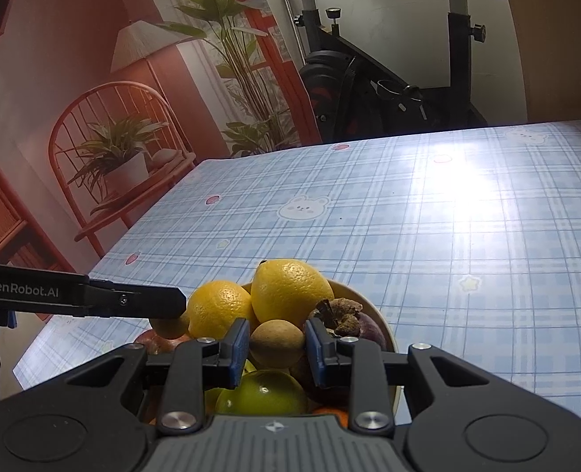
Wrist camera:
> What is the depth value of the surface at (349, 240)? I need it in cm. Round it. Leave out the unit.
33
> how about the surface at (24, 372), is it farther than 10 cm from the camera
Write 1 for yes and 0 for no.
1
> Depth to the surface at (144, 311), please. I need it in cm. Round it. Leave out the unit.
18
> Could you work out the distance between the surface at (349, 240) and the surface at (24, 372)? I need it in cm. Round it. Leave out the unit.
50
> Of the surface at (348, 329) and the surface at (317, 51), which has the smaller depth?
surface at (348, 329)
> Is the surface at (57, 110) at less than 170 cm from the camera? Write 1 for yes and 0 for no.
1
